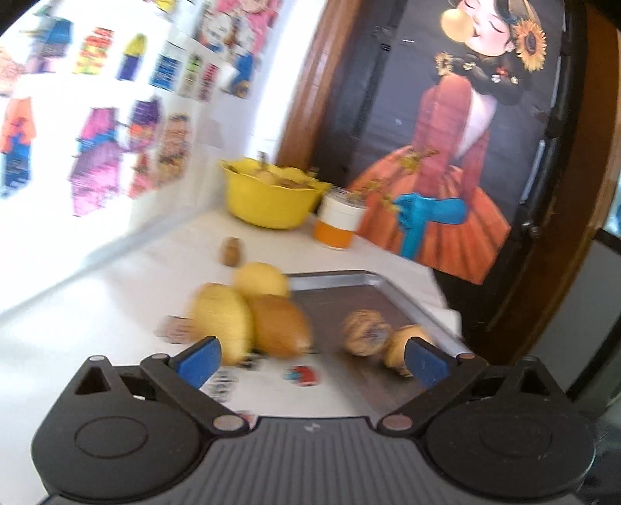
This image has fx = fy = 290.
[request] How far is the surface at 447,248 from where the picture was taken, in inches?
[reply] Looks like 34.8 inches.
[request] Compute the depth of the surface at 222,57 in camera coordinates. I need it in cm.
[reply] Roughly 34.1 centimetres from the viewpoint.
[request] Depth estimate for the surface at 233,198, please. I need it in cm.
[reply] Close to 49.8 centimetres.
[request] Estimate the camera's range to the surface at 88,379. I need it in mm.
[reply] That's 65 millimetres.
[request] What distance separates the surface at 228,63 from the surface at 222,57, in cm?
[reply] 2.4 centimetres or so.
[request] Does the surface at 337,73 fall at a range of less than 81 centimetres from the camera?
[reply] Yes
